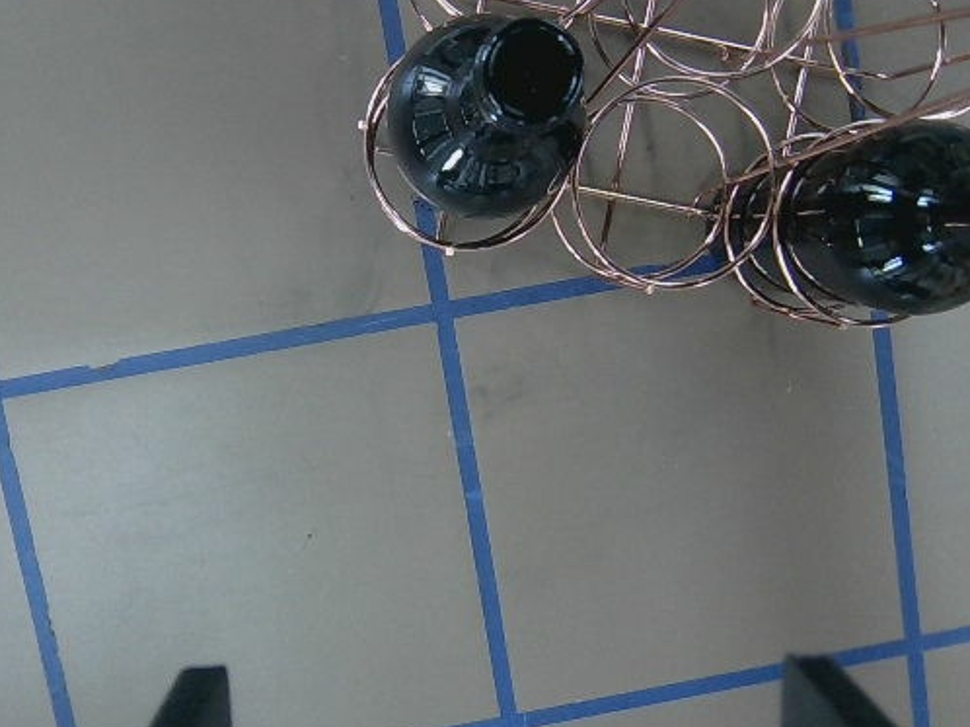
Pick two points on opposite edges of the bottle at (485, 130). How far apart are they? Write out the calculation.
Actual size ≈ 6.7 cm
Opposite edges: (485, 16), (485, 215)
Size in the image = 215 − 16 = 199 px
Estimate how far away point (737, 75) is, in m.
0.445
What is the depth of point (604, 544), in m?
0.505
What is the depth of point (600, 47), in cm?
46.9
